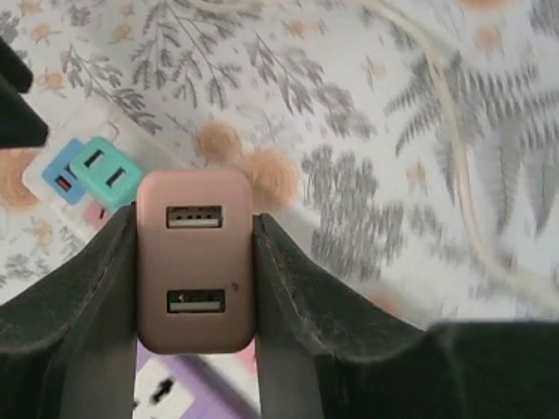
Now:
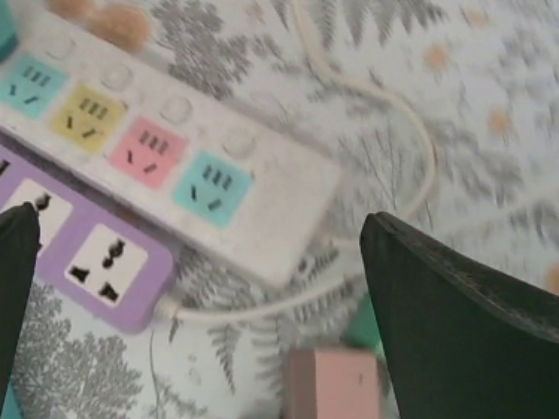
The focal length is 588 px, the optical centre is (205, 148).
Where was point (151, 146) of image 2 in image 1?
hidden
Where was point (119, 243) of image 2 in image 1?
out of view
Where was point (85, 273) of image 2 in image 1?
out of view
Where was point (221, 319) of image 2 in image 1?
out of view
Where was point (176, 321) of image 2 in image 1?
out of view
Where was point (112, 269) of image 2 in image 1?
out of view
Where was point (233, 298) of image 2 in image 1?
out of view
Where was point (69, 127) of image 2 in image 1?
hidden
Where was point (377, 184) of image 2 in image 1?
out of view
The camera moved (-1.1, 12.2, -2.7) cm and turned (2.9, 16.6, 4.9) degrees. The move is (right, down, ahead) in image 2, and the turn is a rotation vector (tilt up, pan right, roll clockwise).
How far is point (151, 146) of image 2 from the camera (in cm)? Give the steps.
Match in image 1: hidden, so can't triangulate
Depth ≈ 33.4 cm
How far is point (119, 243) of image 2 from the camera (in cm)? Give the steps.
Match in image 1: out of view, so can't triangulate
Depth ≈ 31.5 cm
